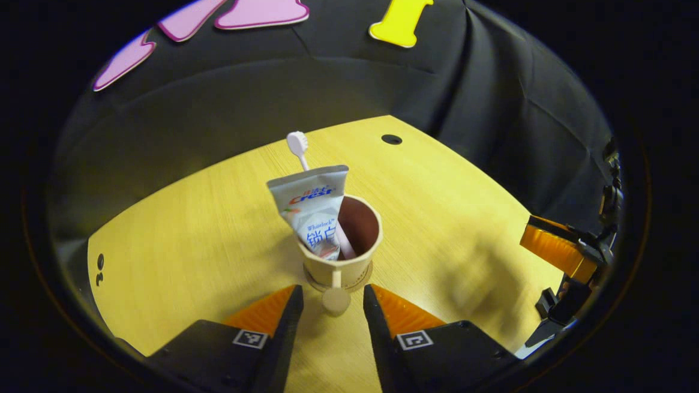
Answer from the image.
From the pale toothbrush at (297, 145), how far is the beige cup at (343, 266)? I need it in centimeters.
12.9
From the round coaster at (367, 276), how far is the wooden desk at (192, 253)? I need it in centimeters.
25.5
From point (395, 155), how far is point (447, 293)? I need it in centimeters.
31.5
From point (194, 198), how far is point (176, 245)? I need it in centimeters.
11.0
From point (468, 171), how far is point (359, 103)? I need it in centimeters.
31.3
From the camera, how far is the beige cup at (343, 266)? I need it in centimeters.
13.7
